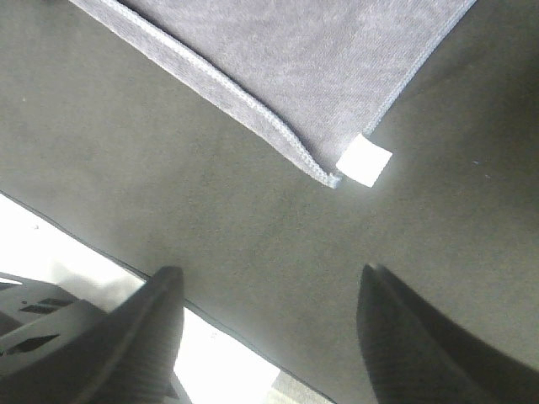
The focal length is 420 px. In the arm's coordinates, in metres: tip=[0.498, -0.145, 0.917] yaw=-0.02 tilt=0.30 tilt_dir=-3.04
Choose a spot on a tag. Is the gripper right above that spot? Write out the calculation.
Tag: pixel (364, 161)
Going straight down, the gripper lands at: (340, 139)
Offset right in the image ≈ 0.016 m
Offset up in the image ≈ -0.012 m
Image right, in the arm's axes = (cos(yaw), sin(yaw)) = (cos(-0.02), sin(-0.02)) = (1.000, -0.020)
Image up, in the arm's axes = (-sin(yaw), cos(yaw)) = (0.020, 1.000)
Move = offset right × image right + offset up × image up = 0.016 × (1.000, -0.020) + (-0.012) × (0.020, 1.000) = (0.016, -0.012) m
Goal = tip + move = (0.498, -0.145) + (0.016, -0.012) = (0.514, -0.157) m
Length of the move = √(0.016² + (-0.012)²) = 0.02000 m
Lined up (within 0.02 m)? 0.02000 ≥ 0.02, so no
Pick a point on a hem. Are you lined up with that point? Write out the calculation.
Hem: pixel (263, 116)
Going straight down, the gripper lands at: (340, 139)
Offset right in the image ≈ -0.050 m
Offset up in the image ≈ 0.012 m
Image right, in the arm's axes = (cos(yaw), sin(yaw)) = (cos(-0.02), sin(-0.02)) = (1.000, -0.020)
Image up, in the arm's axes = (-sin(yaw), cos(yaw)) = (0.020, 1.000)
Move = offset right × image right + offset up × image up = -0.050 × (1.000, -0.020) + 0.012 × (0.020, 1.000) = (-0.050, 0.013) m
Goal = tip + move = (0.498, -0.145) + (-0.050, 0.013) = (0.448, -0.132) m
Length of the move = √((-0.050)² + 0.013²) = 0.052 m
Lined up (within 0.02 m)? 0.052 ≥ 0.02, so no
